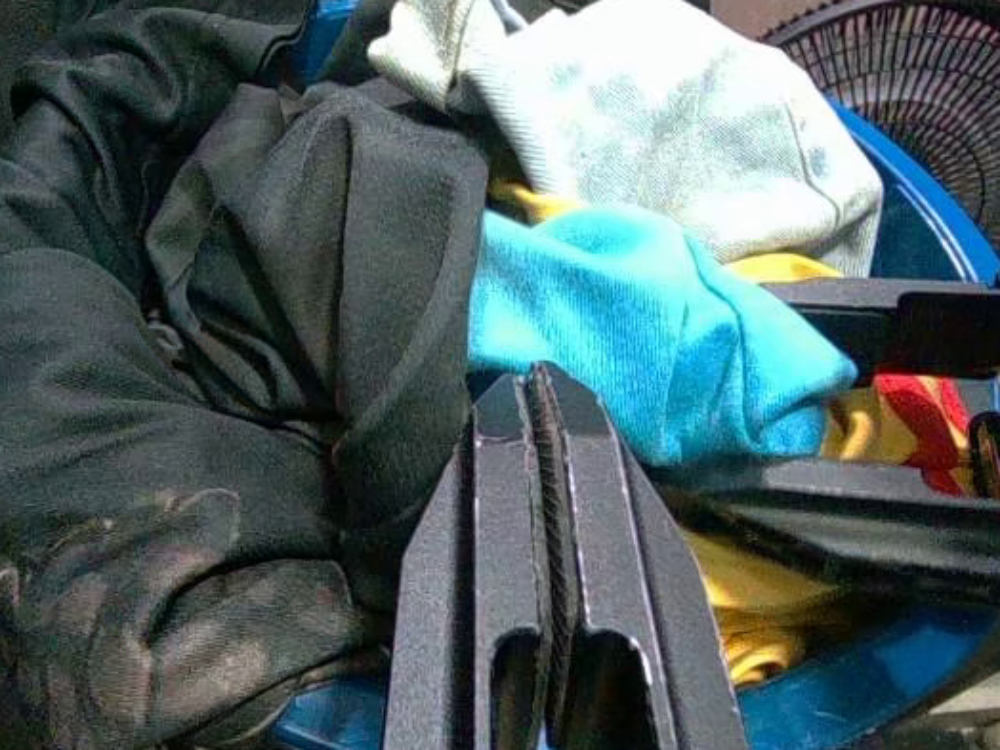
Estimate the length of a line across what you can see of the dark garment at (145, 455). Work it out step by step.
Physical size ≈ 12.4 cm
Edge pixels: (15, 690), (348, 92)
Apparent size = √((348 − 15)² + (690 − 92)²) = 684 px
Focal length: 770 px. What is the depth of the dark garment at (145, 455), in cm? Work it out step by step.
Depth = focal length × physical size / apparent size = 770 × 12.4 / 684 = 14.0 cm
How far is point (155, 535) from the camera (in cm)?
14.1
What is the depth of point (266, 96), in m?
0.249
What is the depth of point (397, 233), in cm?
14.4
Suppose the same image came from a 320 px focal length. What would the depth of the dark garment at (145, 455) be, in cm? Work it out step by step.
Depth = focal length × physical size / apparent size = 320 × 12.4 / 684 = 5.8 cm
